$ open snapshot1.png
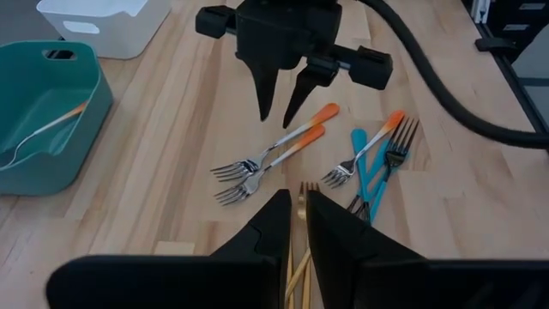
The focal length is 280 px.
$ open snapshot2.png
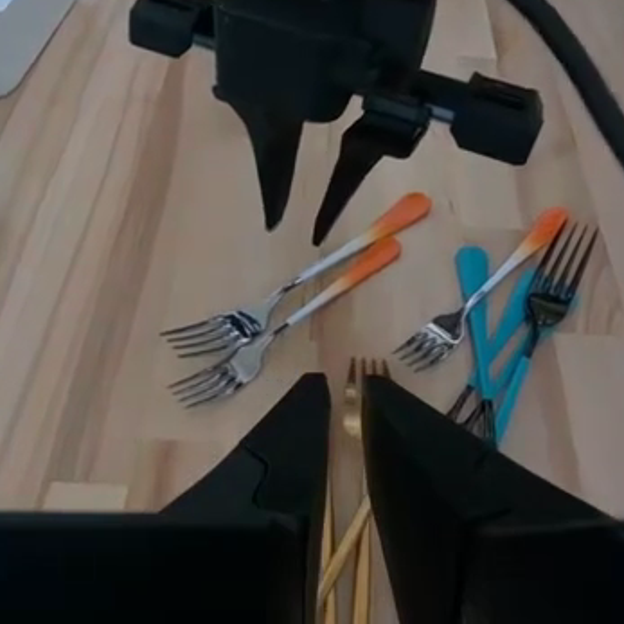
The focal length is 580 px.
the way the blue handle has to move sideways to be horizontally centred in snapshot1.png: left.
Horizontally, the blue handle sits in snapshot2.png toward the right.
